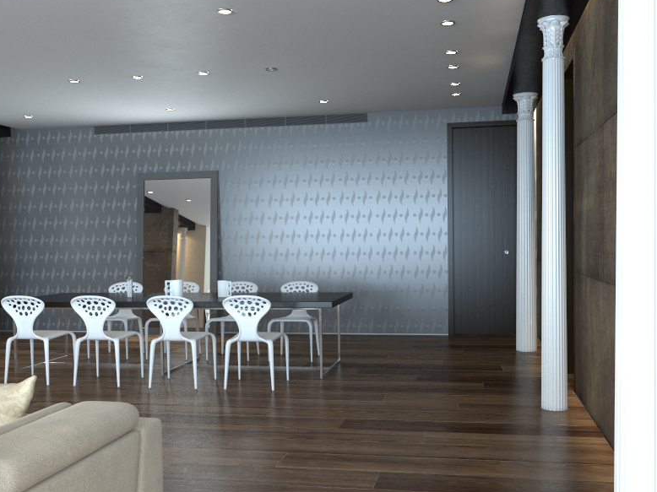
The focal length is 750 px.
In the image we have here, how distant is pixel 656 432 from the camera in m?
2.63

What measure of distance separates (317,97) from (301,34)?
109 inches

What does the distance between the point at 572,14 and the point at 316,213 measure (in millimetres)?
5325

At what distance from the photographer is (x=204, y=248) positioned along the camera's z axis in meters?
10.5

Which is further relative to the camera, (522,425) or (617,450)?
(522,425)

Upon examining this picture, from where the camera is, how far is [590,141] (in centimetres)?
529

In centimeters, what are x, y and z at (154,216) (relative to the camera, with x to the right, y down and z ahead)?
(-246, -42, 1065)

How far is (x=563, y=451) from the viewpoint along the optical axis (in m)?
4.46

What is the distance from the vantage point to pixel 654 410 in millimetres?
2621

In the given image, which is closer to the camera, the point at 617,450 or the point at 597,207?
the point at 617,450

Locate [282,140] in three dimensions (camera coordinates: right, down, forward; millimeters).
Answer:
(-634, -1451, 10364)

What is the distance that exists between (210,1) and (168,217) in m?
5.60

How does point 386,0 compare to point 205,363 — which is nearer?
point 386,0

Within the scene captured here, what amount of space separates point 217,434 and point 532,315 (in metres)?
4.60

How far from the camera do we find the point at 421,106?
9747 mm

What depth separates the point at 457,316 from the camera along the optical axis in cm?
1003

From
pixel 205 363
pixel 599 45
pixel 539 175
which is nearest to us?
pixel 599 45

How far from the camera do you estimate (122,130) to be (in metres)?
11.0

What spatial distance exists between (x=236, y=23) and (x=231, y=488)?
3628 millimetres

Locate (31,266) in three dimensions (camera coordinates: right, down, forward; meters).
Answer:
(-4.40, 0.30, 11.10)

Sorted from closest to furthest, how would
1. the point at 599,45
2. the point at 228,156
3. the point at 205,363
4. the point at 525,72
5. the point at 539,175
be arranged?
the point at 599,45 → the point at 525,72 → the point at 205,363 → the point at 539,175 → the point at 228,156

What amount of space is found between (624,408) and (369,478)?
1.73 metres

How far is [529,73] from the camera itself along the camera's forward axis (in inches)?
292
